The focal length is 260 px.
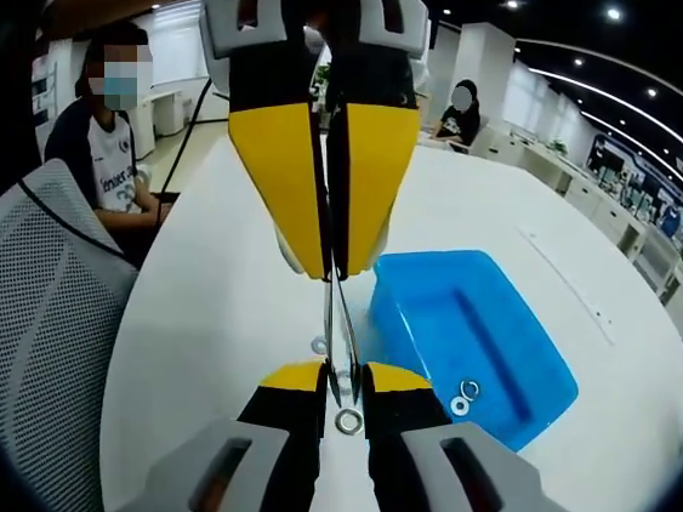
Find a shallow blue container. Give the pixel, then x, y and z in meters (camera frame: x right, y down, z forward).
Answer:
(481, 340), at (0.127, 0.078, 0.201)

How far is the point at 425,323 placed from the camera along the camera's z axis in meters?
0.213

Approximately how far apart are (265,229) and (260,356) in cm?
16.0

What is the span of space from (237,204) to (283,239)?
0.297 m

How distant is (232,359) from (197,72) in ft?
15.091

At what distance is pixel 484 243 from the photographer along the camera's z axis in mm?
338

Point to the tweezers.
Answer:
(329, 325)

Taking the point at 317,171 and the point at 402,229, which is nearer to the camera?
the point at 317,171

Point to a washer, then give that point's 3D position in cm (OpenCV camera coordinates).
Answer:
(348, 421), at (0.4, 10.9, 14.3)

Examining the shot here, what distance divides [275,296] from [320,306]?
4.0 cm

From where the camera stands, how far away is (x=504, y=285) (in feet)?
0.638

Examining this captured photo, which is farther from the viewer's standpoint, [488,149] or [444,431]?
[488,149]

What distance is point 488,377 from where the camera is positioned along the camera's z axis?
17.2 centimetres

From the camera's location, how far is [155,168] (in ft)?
6.902

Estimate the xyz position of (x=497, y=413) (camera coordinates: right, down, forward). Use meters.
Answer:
(0.121, 0.125, 0.146)

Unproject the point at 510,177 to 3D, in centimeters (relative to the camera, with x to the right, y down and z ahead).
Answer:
(55.1, -25.3, 68.1)

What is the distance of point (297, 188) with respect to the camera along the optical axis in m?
0.061

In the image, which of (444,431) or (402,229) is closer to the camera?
(444,431)

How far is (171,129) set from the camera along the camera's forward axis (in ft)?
9.551

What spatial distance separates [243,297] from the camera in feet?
0.693

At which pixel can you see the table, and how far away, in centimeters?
(225, 352), 16.8 centimeters
